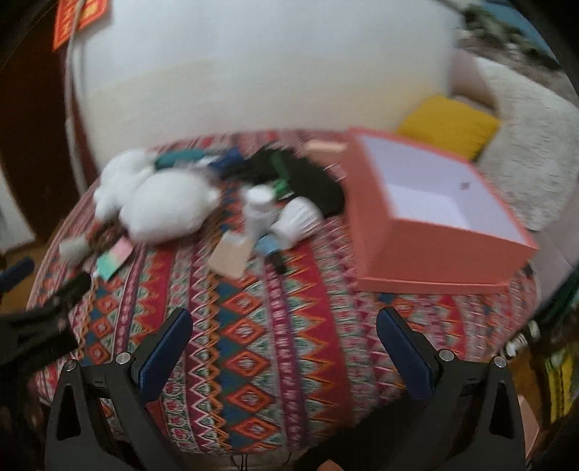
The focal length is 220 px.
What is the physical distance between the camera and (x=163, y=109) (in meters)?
0.632

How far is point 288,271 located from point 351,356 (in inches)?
5.80

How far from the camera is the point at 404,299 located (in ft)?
0.937

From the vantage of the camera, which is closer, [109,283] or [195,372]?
[195,372]

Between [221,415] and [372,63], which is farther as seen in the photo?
[372,63]

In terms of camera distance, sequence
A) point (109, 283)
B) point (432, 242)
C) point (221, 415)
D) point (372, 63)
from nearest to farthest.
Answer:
point (221, 415) < point (432, 242) < point (109, 283) < point (372, 63)

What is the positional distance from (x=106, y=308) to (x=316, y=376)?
1.054 feet

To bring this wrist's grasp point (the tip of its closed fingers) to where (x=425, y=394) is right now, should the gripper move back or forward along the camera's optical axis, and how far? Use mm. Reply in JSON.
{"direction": "back", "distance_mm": 75}

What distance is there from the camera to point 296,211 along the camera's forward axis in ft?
1.117

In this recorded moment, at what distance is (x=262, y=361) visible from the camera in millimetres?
230

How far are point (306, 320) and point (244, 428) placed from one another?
0.154 meters

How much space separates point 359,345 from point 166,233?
1.052 ft

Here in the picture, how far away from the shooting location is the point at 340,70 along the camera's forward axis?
63.1 cm

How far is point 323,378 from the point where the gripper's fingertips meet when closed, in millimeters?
149

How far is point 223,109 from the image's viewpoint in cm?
69.4

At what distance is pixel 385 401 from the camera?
18.8 cm

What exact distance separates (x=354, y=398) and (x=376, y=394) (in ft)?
0.092

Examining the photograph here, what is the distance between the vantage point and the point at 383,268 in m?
0.262

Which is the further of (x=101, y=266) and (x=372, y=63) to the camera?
(x=372, y=63)

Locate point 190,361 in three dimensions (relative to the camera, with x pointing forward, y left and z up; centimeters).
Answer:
(22.1, 11.2, -13.9)

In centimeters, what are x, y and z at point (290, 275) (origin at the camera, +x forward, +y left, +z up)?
(31.4, -0.7, -4.5)

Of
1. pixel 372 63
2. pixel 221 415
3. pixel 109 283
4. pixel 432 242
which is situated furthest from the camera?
pixel 372 63

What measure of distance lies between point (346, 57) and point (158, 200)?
2.668 ft

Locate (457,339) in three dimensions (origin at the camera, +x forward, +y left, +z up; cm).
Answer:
(23.3, -25.6, -14.2)

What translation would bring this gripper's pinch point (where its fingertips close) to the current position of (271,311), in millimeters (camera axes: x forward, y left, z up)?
(147, 19, -50)

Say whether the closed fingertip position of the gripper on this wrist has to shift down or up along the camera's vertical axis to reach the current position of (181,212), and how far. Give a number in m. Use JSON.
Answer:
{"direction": "up", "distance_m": 0.085}

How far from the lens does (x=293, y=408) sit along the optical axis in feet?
0.623
